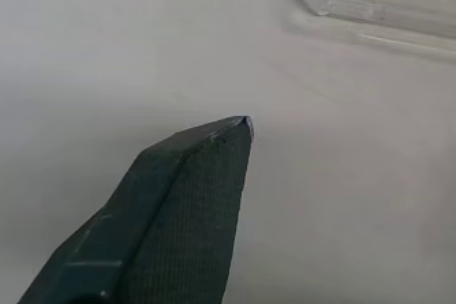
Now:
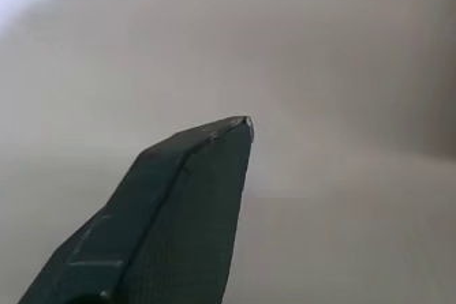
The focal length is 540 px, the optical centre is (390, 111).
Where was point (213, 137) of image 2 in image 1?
on the gripper
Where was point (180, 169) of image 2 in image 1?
on the gripper
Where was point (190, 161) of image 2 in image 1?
on the gripper
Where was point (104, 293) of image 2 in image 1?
on the gripper
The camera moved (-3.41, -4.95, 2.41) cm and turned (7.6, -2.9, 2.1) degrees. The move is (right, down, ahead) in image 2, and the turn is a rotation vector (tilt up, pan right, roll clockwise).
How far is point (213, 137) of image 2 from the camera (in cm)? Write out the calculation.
Match in image 1: it moves with the camera, so can't triangulate
Estimated depth: about 8.4 cm
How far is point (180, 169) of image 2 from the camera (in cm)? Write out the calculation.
Match in image 1: it moves with the camera, so can't triangulate
Estimated depth: about 7.1 cm
